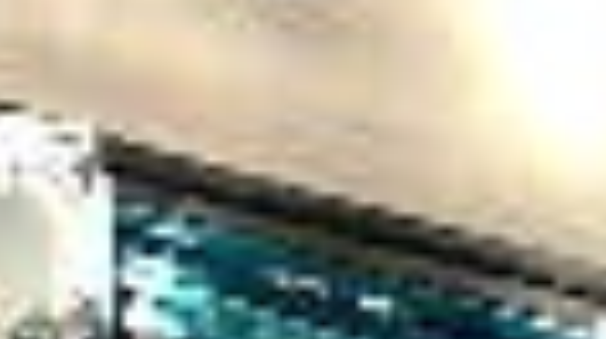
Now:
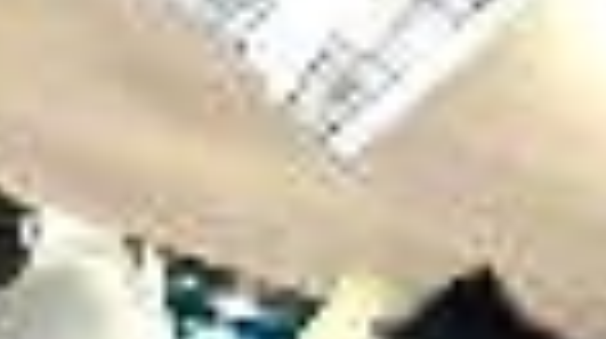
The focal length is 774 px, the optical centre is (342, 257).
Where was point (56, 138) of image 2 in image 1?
[24, 31]
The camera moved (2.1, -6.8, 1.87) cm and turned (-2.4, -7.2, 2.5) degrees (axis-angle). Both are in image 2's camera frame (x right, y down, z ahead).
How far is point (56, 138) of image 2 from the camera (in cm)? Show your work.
Same point in image 1: (24, 31)
Lens distortion: too large to triangulate
Estimated depth ~ 37.3 cm
